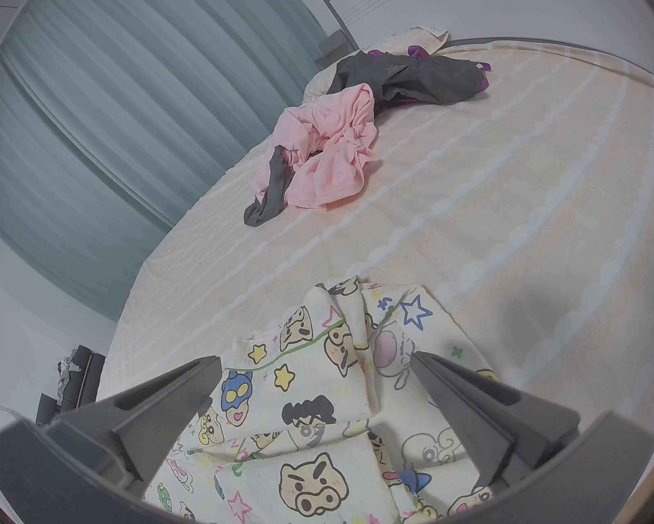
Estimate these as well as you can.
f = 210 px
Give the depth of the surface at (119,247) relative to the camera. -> 127.8 cm
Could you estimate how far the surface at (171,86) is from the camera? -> 83.7 cm
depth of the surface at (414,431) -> 11.6 cm
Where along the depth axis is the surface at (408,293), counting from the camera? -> 16.6 cm
